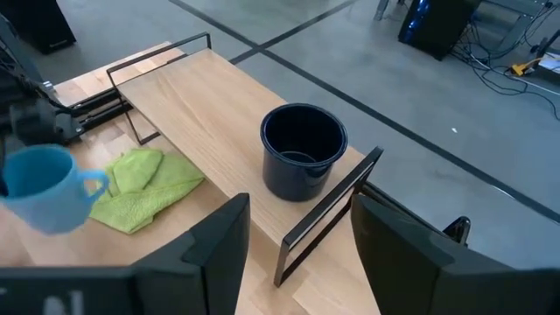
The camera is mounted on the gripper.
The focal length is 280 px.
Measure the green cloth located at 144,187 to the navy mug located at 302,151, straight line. roughly 11.9 inches
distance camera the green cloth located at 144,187 roughly 20.2 inches
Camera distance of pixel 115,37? roughly 95.4 inches
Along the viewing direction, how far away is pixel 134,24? roughly 102.0 inches
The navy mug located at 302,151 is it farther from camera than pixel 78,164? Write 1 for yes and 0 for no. 0
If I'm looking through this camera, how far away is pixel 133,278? roughly 1.3 inches
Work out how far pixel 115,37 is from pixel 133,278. roughly 116.5 inches
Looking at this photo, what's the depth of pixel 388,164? roughly 67.1 inches
